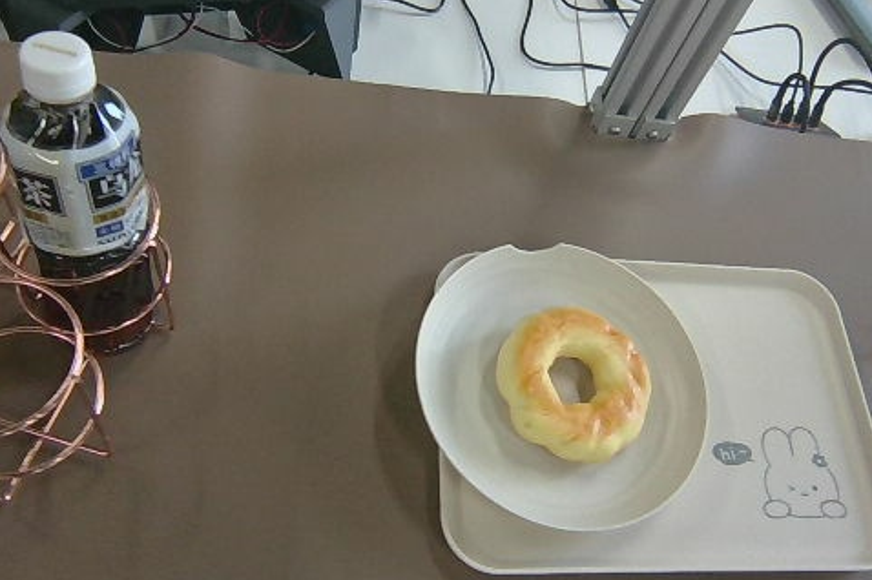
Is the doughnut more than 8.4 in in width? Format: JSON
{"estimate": false}
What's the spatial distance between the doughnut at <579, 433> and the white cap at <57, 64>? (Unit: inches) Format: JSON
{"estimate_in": 13.8}
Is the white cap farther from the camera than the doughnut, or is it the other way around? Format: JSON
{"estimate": "doughnut"}
